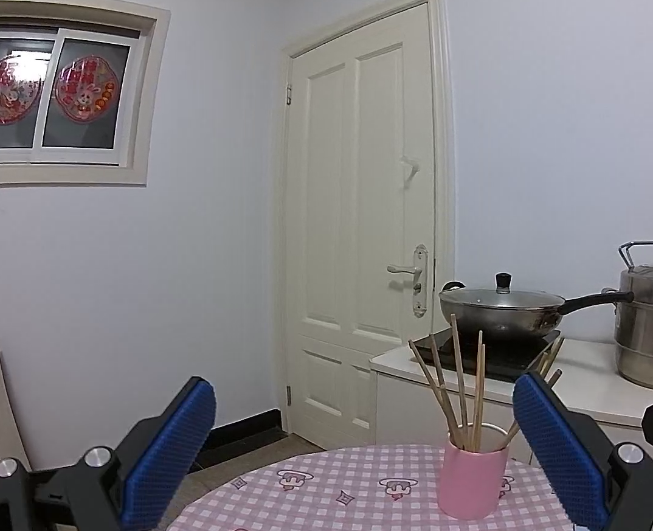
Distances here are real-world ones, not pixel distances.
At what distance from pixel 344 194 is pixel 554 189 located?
85.0cm

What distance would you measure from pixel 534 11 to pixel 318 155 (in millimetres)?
1092

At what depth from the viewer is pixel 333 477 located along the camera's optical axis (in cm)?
49.2

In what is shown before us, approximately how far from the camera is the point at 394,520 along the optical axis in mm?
384

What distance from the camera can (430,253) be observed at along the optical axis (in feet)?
4.14

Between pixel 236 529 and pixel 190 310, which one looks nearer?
pixel 236 529

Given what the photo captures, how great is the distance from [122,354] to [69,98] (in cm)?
112.7

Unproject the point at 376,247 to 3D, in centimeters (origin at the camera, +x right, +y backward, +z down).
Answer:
(19.1, -143.6, -7.1)

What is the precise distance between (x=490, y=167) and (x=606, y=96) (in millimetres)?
451

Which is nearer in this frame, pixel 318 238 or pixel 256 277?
pixel 318 238

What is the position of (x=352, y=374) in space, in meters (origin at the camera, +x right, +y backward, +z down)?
(0.106, -1.570, 0.466)

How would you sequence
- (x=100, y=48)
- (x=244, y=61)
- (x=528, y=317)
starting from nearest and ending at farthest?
(x=528, y=317), (x=100, y=48), (x=244, y=61)

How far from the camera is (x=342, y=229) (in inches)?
61.74

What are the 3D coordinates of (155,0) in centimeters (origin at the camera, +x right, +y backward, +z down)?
(-85.8, -133.5, -125.6)

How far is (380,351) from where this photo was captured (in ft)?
4.75

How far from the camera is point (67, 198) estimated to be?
1.23 meters

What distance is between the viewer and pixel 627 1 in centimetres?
65.3

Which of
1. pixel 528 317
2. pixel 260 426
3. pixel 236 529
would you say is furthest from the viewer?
pixel 260 426

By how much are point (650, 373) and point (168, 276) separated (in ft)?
5.55

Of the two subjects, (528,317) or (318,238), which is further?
(318,238)

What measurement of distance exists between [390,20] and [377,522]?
165.2 cm

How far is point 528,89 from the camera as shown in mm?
962

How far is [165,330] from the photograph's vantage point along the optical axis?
60.95 inches
